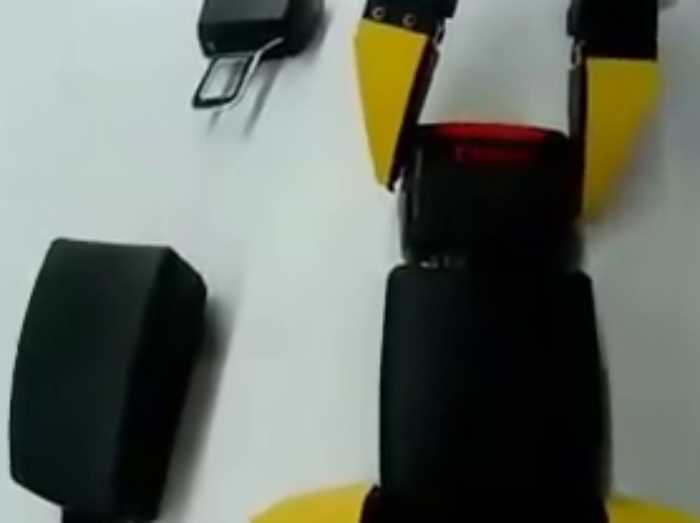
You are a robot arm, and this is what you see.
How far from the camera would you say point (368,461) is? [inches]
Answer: 5.4 in.
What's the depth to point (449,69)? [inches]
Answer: It's about 8.1 in away.
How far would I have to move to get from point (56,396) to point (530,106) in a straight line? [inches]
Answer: Around 7.5 in.
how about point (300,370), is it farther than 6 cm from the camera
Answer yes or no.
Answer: Yes
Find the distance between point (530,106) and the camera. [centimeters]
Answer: About 19.1 cm from the camera.
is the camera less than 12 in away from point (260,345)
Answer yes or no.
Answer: Yes
